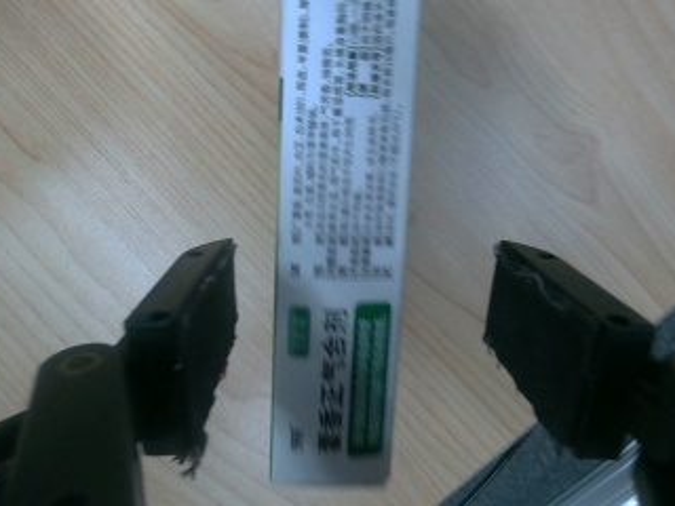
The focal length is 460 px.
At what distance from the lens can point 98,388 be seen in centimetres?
6.1

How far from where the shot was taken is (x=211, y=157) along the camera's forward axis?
17.9 cm

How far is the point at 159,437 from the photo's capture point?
0.237 ft

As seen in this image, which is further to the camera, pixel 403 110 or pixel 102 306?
pixel 102 306

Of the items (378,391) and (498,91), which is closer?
(378,391)

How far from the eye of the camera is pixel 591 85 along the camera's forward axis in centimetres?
18.7

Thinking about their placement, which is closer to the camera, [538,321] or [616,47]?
[538,321]

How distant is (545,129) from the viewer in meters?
0.188

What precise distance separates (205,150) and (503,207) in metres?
0.123

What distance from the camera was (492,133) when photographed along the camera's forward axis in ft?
0.612

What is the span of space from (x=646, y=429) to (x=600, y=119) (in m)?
0.156

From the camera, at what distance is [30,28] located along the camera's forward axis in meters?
0.166

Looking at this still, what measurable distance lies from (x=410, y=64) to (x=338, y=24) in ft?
0.054

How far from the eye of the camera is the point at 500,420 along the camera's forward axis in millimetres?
208

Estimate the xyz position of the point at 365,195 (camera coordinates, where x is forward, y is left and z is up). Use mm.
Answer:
(95, -6, 12)

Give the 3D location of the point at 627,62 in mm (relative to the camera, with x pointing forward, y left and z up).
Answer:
(186, -115, 76)

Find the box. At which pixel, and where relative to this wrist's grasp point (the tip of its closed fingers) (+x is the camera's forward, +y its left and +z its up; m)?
[344, 243], offset (-0.016, 0.002, 0.008)

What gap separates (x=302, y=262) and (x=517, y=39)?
144 mm
